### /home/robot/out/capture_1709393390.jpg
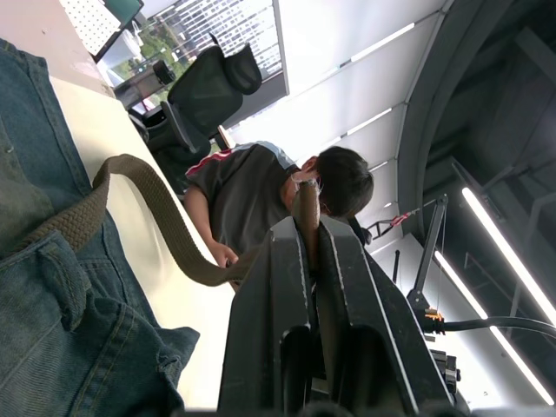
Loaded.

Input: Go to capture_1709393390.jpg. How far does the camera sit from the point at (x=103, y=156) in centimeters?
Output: around 36.7 centimeters
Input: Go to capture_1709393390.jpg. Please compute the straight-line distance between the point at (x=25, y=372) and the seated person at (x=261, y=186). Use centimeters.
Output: around 87.4 centimeters
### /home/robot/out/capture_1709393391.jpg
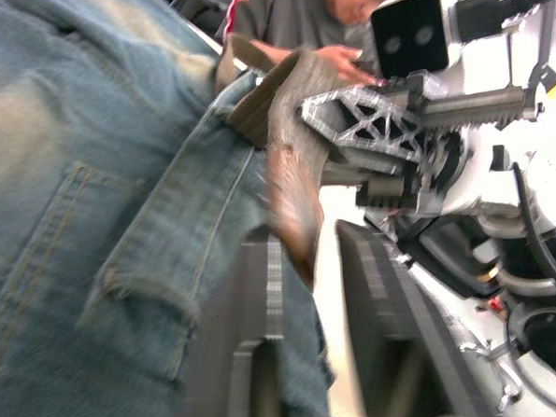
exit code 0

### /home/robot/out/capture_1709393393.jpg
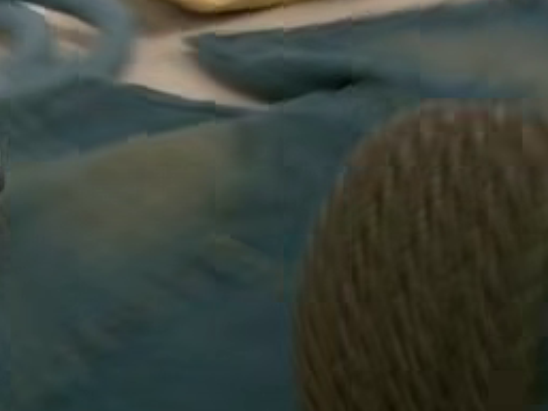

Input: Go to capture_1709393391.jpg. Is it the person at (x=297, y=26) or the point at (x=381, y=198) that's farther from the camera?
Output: the person at (x=297, y=26)
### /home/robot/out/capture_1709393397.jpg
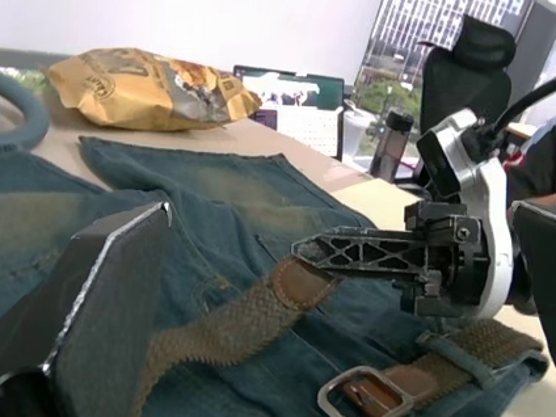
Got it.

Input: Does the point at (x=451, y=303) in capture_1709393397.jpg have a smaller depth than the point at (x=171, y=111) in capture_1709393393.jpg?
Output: yes
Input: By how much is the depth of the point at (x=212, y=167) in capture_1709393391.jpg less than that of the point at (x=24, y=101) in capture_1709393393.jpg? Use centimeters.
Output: 16.9 centimeters
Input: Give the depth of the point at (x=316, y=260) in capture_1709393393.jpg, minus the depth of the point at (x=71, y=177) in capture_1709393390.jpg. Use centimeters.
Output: -18.3 centimeters
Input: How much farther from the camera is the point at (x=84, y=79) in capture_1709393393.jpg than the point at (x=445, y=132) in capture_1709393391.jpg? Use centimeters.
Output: 27.1 centimeters
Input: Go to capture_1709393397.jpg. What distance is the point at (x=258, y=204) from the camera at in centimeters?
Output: around 53.8 centimeters
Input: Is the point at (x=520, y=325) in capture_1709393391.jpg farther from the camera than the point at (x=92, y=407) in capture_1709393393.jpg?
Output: yes
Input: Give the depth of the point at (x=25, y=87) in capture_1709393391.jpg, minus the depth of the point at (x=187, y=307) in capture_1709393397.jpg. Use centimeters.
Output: -13.4 centimeters
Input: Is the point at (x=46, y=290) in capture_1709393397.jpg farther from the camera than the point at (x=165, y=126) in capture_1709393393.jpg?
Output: no
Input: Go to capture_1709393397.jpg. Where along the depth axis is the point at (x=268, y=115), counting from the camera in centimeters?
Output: around 109.6 centimeters
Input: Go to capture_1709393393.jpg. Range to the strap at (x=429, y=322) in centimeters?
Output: around 9.0 centimeters
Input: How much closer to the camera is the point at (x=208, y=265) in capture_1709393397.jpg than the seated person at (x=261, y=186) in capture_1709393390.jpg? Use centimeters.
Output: 61.9 centimeters
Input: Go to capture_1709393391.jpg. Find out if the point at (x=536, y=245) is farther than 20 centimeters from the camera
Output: yes
